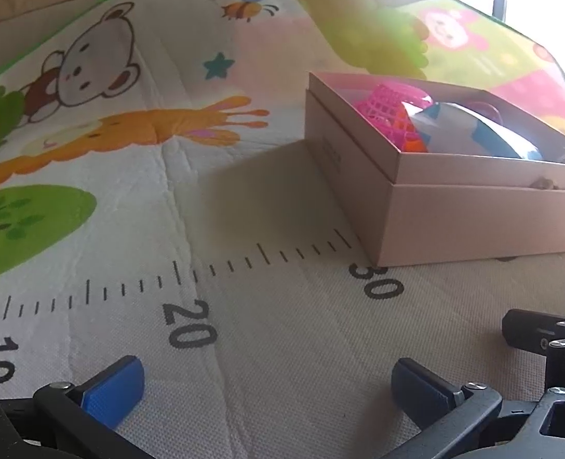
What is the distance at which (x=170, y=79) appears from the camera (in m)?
0.542

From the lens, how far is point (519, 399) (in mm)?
140

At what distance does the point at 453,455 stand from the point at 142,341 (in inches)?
5.56

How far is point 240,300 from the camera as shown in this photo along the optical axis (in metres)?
0.191

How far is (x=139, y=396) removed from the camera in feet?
0.432

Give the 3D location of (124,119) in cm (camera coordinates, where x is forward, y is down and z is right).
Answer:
(47.2, -15.0, -20.7)

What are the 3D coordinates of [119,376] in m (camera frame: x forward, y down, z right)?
(0.115, 0.048, -0.055)

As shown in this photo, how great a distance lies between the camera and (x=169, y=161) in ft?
1.079

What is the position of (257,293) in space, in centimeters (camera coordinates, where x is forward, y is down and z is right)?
(19.6, 3.2, -1.3)

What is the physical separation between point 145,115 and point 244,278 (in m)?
0.360

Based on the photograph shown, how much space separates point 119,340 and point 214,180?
164mm

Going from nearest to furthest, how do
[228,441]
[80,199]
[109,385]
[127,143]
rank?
[109,385]
[228,441]
[80,199]
[127,143]

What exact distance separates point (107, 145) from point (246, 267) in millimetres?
239

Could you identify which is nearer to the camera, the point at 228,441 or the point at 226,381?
the point at 228,441

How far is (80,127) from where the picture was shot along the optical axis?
46.6 cm

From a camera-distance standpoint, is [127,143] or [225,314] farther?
[127,143]

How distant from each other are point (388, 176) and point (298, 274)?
0.231 feet

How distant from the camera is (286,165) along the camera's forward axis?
0.323m

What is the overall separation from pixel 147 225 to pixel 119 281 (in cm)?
5.7

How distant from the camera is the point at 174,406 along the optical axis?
0.138 metres

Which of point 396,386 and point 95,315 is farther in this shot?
point 95,315

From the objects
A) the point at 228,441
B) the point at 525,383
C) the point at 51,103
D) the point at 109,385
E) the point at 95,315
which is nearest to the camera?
the point at 109,385

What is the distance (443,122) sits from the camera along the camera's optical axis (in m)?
0.269
